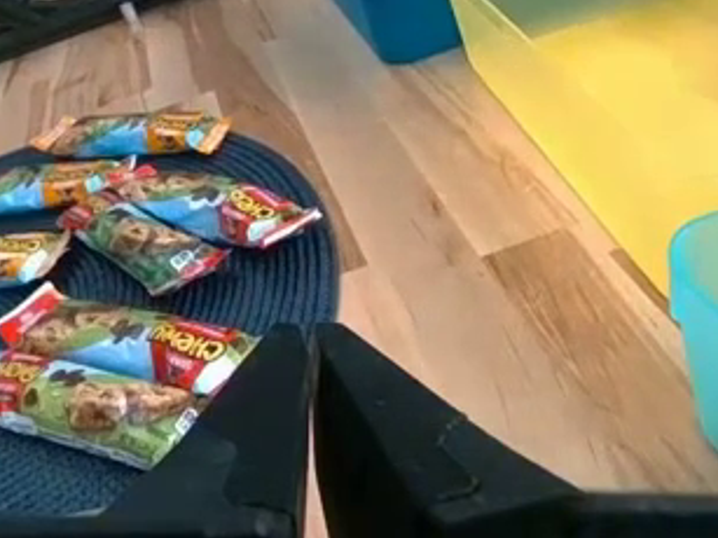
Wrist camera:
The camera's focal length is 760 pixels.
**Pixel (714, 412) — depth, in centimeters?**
23.8

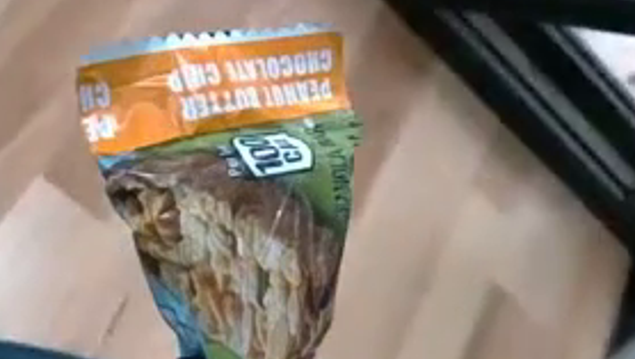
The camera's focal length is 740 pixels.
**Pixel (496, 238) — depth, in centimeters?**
42.9

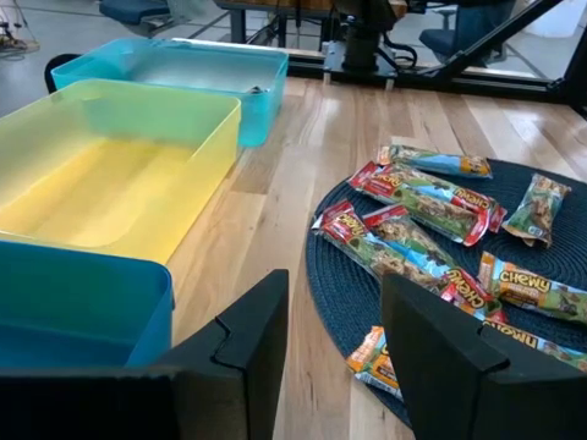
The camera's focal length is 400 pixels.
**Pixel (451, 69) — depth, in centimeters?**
67.7

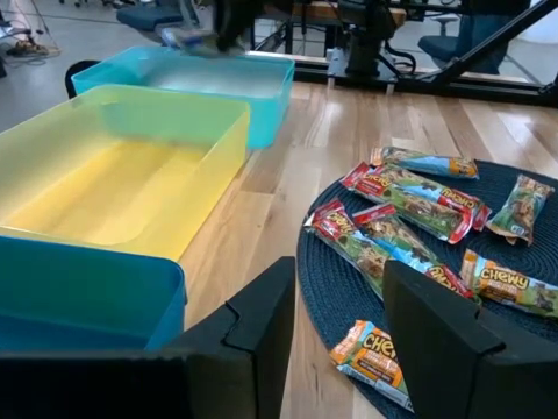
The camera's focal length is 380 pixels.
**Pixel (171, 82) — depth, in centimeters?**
64.2

